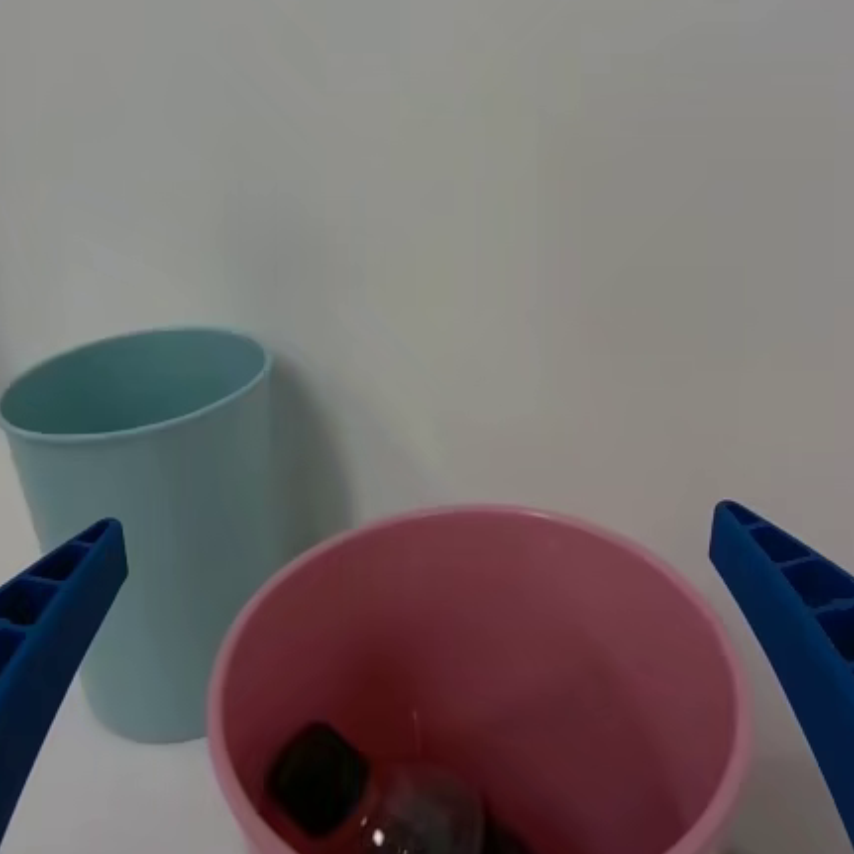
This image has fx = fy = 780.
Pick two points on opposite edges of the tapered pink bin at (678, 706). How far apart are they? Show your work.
True size ≈ 15.3 cm
Opposite edges: (211, 724), (747, 724)
Size in pixels = 747 − 211 = 536 px
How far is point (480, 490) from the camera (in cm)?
45.7
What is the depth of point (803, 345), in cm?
30.9
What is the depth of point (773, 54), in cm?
28.7
